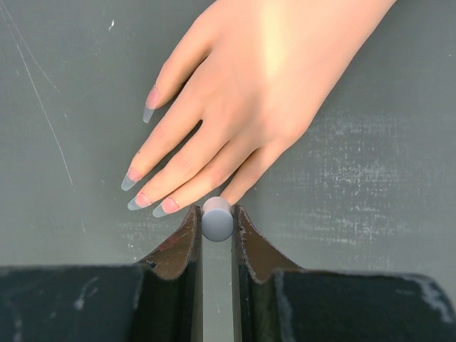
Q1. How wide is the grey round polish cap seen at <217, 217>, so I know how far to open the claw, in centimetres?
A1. around 1.4 cm

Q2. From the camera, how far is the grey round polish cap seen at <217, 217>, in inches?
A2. around 5.0 in

